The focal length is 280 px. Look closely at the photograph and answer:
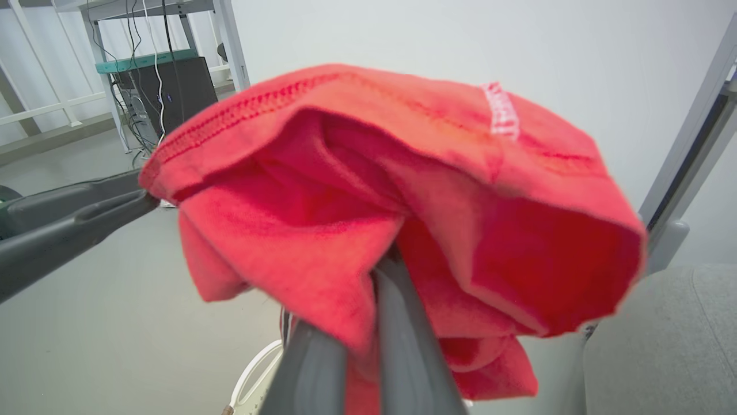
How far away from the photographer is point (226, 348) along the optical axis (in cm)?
60.8

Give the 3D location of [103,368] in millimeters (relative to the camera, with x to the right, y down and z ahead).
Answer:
(-573, 359, 578)

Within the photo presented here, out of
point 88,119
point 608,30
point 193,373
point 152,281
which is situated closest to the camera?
point 608,30

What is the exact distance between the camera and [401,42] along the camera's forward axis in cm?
56.8

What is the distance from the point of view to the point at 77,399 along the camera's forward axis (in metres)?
0.523

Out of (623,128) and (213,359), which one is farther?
(213,359)

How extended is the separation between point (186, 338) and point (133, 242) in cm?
52.1

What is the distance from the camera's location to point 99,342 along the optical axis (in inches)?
24.85

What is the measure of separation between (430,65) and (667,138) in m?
0.445

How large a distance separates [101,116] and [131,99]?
0.998m

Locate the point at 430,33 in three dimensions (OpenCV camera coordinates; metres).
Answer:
(0.125, -0.333, 0.538)

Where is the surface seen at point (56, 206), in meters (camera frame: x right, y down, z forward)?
(-0.150, 0.001, 0.128)

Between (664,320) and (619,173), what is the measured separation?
0.336 metres

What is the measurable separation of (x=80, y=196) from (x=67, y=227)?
0.117ft

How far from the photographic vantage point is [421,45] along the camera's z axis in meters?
0.556

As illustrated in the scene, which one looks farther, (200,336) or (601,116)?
(200,336)

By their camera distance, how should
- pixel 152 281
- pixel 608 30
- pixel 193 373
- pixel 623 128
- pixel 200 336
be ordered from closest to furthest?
1. pixel 608 30
2. pixel 623 128
3. pixel 193 373
4. pixel 200 336
5. pixel 152 281

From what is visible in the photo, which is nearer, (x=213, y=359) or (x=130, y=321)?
(x=213, y=359)

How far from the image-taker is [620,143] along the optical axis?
1.636 feet

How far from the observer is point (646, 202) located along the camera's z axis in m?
0.529

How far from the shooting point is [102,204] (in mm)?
133

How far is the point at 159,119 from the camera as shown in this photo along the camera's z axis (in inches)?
60.88

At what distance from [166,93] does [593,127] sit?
1903 mm
